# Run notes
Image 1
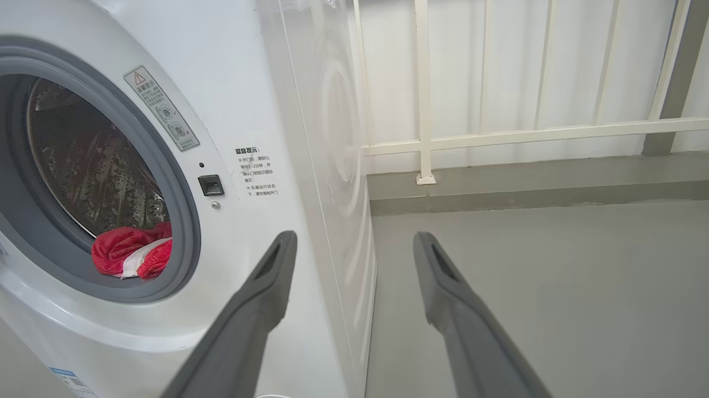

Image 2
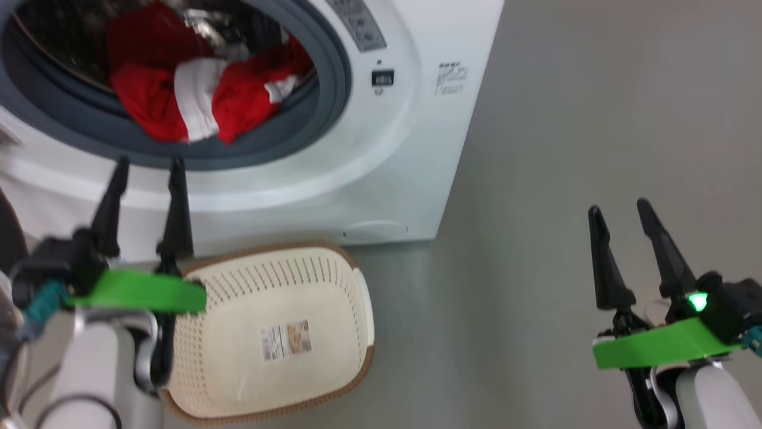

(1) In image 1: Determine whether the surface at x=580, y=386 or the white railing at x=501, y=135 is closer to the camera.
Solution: The surface at x=580, y=386.
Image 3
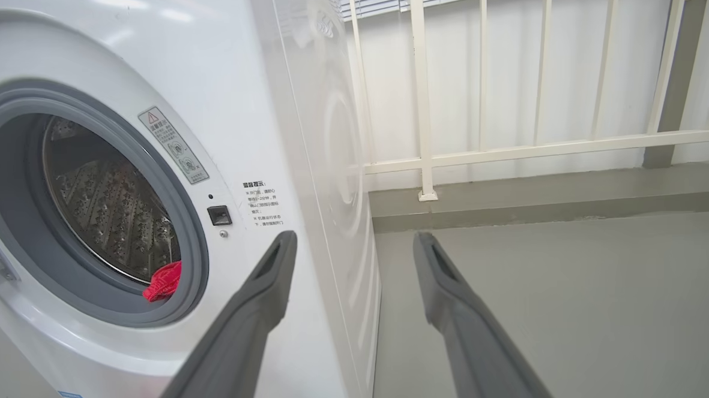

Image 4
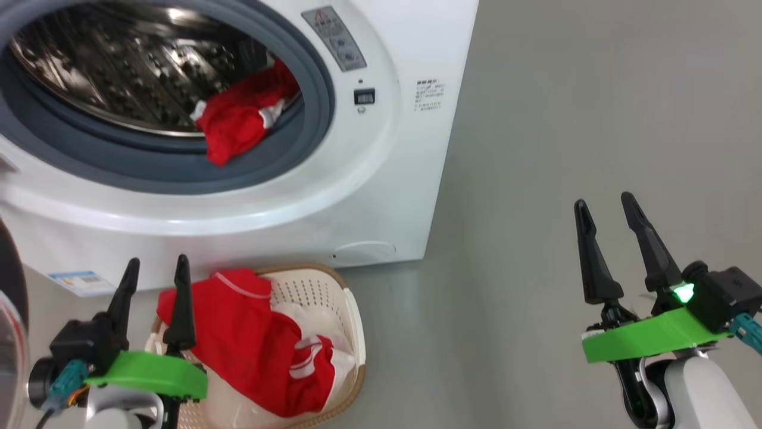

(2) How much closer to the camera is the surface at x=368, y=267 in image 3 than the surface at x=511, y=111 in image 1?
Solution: 50.5 centimetres.
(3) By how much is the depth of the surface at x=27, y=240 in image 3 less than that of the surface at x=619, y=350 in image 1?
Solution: 16.3 centimetres.
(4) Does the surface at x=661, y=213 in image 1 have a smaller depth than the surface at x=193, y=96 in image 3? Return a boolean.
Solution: False
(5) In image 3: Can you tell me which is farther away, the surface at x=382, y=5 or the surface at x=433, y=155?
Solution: The surface at x=433, y=155.
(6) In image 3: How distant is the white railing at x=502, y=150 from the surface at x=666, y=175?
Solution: Approx. 63.8 centimetres.
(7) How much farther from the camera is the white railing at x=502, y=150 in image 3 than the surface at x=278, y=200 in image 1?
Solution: 87.5 centimetres.
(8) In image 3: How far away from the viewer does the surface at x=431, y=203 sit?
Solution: Approx. 119.0 centimetres.
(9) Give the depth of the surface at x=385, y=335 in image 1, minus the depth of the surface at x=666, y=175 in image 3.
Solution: -46.8 centimetres.
